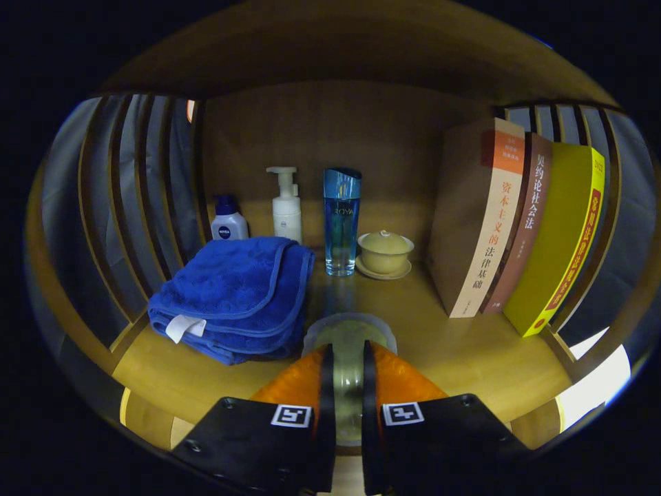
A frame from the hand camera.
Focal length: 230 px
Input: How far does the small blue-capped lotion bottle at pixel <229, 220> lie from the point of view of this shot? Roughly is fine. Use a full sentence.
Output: Seen from the camera, the small blue-capped lotion bottle at pixel <229, 220> lies at a depth of 35 cm.
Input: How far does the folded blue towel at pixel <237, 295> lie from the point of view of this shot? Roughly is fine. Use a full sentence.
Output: Seen from the camera, the folded blue towel at pixel <237, 295> lies at a depth of 20 cm.
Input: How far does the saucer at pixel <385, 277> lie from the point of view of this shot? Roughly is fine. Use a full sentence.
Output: Seen from the camera, the saucer at pixel <385, 277> lies at a depth of 33 cm.
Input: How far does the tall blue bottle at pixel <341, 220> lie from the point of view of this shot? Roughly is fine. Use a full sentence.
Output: Seen from the camera, the tall blue bottle at pixel <341, 220> lies at a depth of 32 cm.
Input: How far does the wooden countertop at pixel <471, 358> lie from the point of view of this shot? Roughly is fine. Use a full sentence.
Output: Seen from the camera, the wooden countertop at pixel <471, 358> lies at a depth of 18 cm.
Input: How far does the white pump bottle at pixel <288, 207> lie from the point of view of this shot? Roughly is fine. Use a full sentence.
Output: Seen from the camera, the white pump bottle at pixel <288, 207> lies at a depth of 34 cm.
